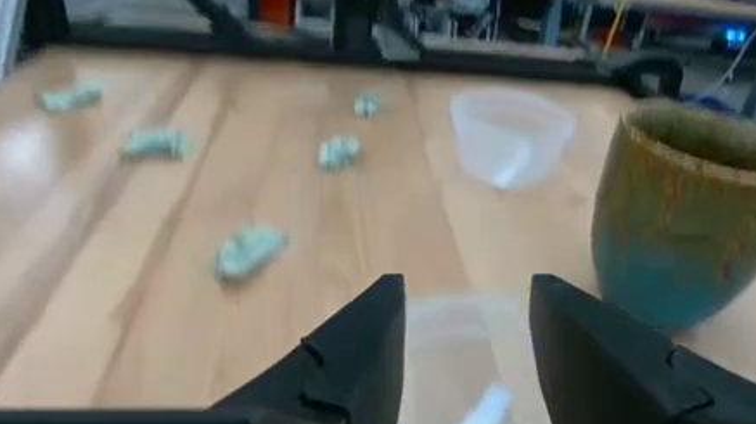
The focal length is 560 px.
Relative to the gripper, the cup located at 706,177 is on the right.
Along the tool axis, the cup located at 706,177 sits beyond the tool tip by 155mm.
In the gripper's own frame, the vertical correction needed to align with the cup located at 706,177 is 26mm down.
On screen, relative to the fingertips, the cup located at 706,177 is higher.
